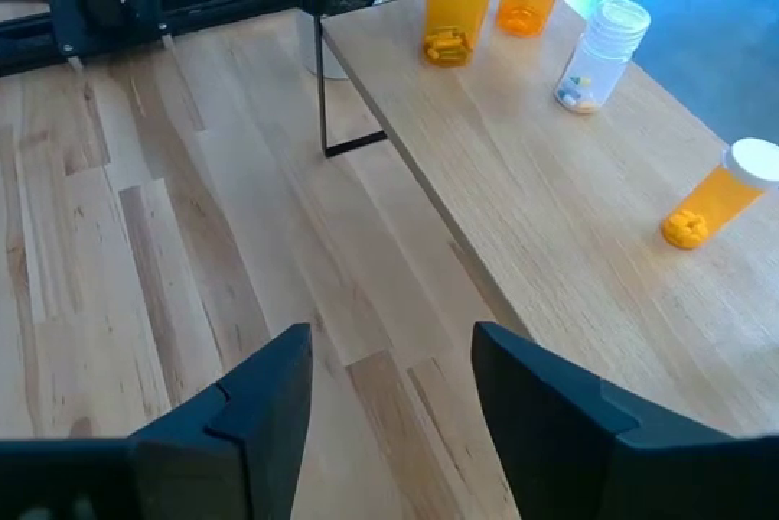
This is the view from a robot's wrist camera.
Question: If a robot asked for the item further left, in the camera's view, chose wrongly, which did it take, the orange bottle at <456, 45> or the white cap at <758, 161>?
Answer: The white cap.

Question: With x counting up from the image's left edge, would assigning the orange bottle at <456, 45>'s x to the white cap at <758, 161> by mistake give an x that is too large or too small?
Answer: Too small.

